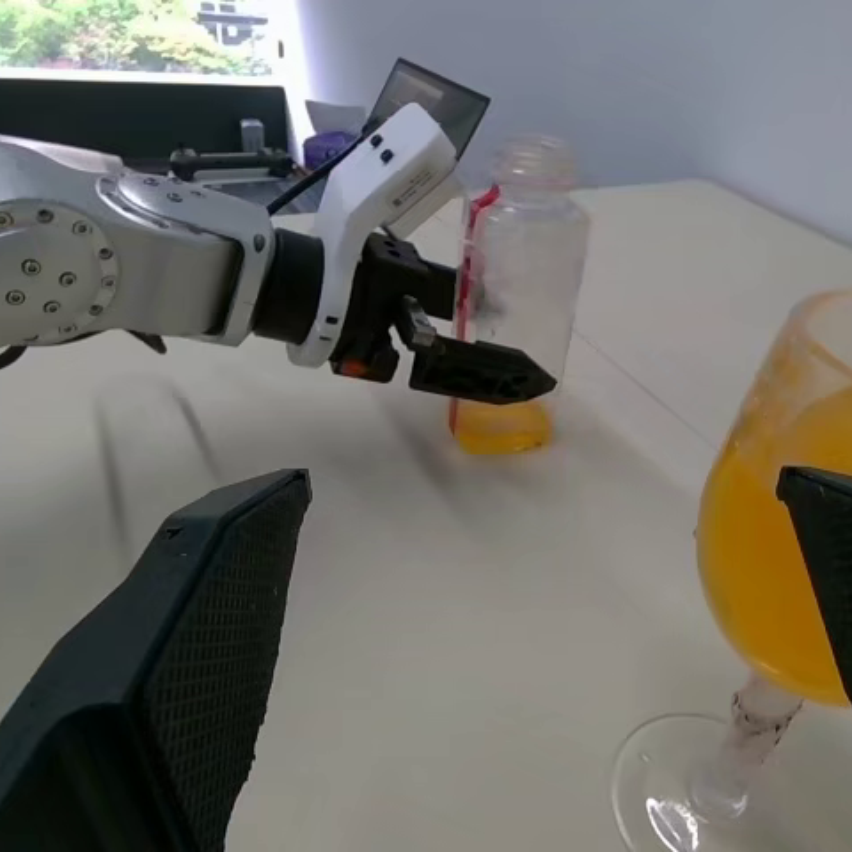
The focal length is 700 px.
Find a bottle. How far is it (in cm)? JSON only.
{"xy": [526, 229], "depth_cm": 30.8}
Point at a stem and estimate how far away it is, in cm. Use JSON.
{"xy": [765, 709], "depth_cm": 17.5}
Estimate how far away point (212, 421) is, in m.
0.373
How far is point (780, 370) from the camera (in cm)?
14.4
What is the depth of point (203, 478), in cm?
33.7
